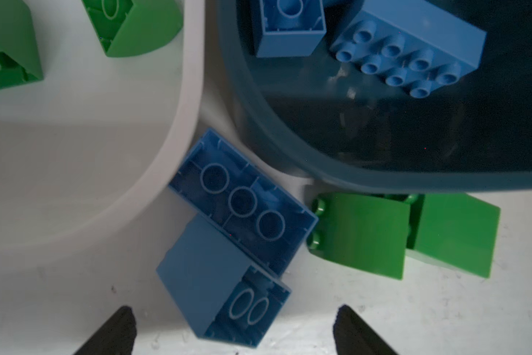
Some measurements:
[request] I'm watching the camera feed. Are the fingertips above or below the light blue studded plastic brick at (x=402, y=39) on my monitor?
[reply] Below.
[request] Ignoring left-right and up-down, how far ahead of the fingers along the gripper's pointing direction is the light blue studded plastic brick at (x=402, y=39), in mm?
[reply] 71 millimeters.
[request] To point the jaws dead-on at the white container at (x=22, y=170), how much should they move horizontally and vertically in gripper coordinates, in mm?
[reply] 102 millimeters to the left, 36 millimeters up.
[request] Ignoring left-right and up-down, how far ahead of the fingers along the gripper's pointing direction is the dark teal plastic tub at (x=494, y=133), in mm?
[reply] 62 millimeters.
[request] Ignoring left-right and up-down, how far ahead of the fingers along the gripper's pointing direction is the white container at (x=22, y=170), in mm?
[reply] 48 millimeters.
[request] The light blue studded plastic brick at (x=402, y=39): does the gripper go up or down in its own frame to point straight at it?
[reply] Up.
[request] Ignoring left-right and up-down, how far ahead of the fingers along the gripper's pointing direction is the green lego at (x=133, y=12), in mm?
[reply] 62 millimeters.
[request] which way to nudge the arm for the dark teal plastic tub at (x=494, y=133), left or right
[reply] Right.
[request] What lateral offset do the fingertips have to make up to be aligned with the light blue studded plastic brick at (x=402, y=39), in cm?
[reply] 8.4 centimeters to the right.
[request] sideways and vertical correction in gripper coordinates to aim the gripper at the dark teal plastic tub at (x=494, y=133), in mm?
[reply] 140 millimeters to the right, 49 millimeters up.
